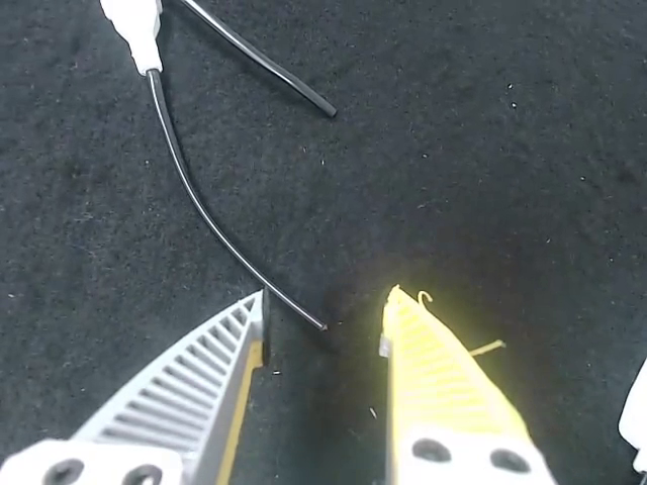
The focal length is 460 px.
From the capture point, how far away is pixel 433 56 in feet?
0.699

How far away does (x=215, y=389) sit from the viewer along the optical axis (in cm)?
9.3

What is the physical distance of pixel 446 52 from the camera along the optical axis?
0.705 feet

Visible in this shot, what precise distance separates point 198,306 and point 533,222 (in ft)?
0.452

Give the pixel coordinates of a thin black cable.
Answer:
(220, 234)

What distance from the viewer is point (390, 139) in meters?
0.195

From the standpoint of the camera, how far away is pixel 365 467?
152 mm

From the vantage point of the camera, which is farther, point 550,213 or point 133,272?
point 550,213

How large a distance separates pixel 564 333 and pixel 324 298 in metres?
0.094

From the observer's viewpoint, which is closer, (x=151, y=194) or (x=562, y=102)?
(x=151, y=194)

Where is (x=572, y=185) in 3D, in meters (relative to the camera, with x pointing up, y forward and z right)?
(0.022, 0.199, 0.112)

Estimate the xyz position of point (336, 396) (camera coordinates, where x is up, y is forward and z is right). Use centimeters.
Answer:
(-5.5, 15.8, 0.8)

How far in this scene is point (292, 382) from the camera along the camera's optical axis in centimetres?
15.8

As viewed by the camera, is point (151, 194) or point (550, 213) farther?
point (550, 213)

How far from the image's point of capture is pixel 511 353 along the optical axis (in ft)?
0.563

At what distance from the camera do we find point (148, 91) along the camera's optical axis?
186 mm

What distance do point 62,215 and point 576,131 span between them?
0.712 ft

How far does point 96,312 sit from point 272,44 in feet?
0.435
